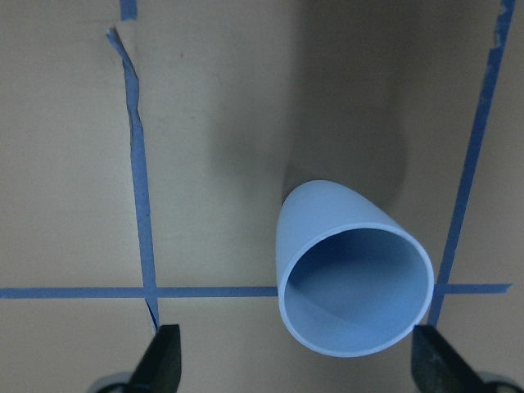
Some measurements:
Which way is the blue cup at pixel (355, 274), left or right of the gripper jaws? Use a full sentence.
Aligning the TCP with the blue cup at pixel (355, 274) requires a shift to the right.

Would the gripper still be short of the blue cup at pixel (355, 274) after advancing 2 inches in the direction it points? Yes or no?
Yes

